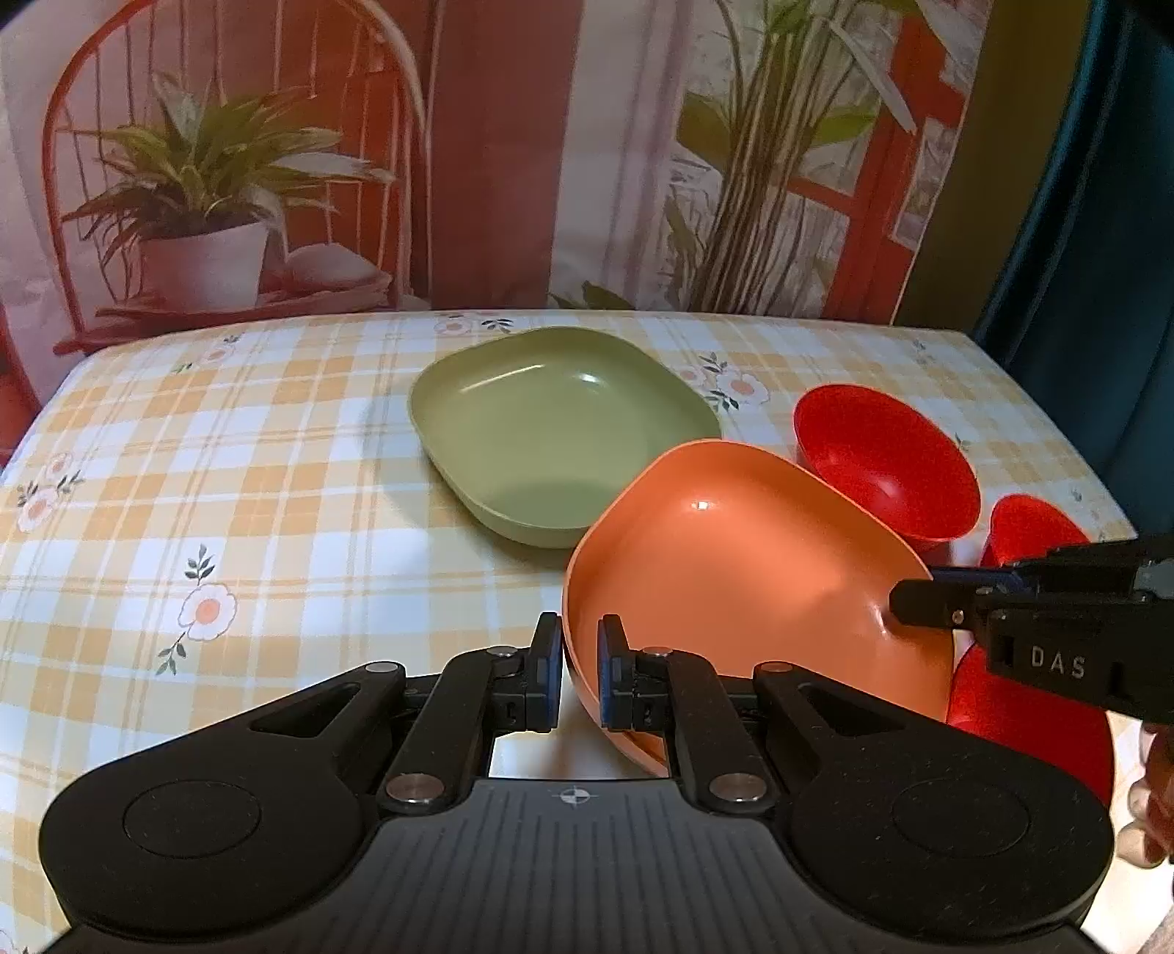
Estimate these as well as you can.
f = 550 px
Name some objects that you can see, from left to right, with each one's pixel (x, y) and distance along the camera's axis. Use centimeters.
- green bowl: [537, 431], 30.9 cm
- red bowl: [868, 445], 30.4 cm
- red bowl: [1022, 526], 25.1 cm

